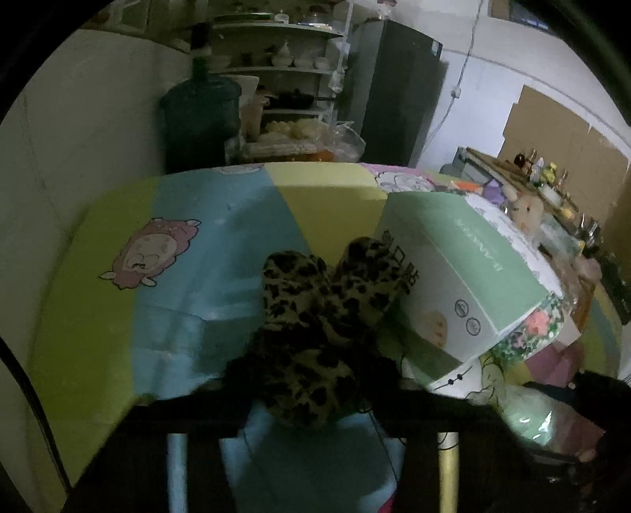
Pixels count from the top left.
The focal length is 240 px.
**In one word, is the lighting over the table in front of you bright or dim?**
Dim

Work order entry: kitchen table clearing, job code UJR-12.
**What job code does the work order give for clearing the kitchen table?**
The job code is UJR-12.

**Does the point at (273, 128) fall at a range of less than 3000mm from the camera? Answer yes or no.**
Yes

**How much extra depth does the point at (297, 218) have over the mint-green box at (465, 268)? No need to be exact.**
114mm

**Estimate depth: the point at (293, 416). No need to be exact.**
78mm

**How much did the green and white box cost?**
Can't tell from the photo.

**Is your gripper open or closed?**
It looks open.

